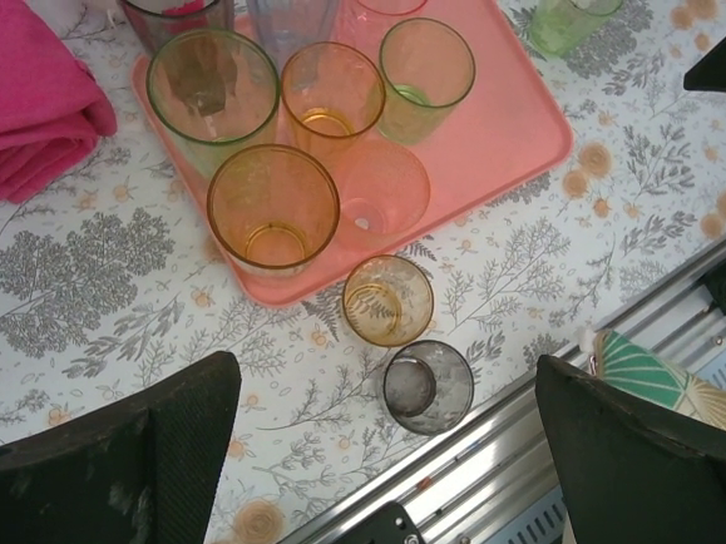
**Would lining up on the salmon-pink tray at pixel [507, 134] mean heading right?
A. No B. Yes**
B

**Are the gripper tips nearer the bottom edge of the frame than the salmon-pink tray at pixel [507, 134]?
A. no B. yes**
B

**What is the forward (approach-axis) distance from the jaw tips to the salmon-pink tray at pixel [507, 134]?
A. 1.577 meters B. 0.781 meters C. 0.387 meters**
C

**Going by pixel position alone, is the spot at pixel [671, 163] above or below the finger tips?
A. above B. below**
A

